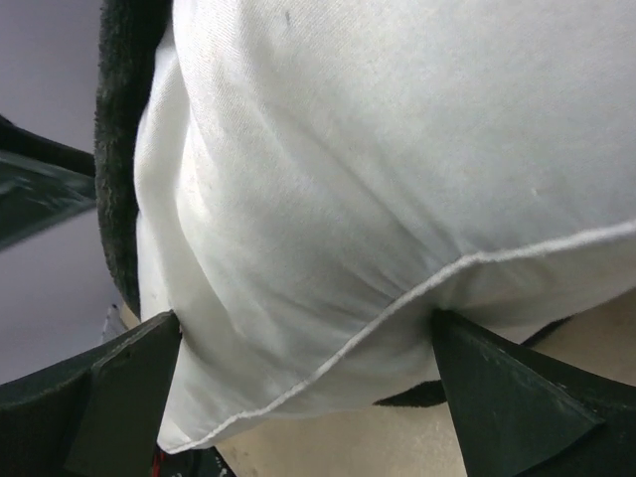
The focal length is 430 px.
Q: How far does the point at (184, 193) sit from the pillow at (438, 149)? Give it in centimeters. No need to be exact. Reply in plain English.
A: distance from the pillow at (438, 149) to the point at (184, 193) is roughly 7 cm
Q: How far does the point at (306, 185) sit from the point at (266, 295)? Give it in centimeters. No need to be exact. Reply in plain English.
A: distance from the point at (266, 295) to the point at (306, 185) is roughly 4 cm
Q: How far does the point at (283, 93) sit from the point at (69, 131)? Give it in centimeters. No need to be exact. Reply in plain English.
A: distance from the point at (69, 131) to the point at (283, 93) is roughly 65 cm
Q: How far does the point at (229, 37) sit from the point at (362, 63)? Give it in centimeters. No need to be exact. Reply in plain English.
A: distance from the point at (362, 63) to the point at (229, 37) is roughly 3 cm
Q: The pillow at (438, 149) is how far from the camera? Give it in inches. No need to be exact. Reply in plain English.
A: Measured from the camera, the pillow at (438, 149) is 4 in away.
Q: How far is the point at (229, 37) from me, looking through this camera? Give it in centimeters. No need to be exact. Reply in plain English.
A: The point at (229, 37) is at a depth of 10 cm.
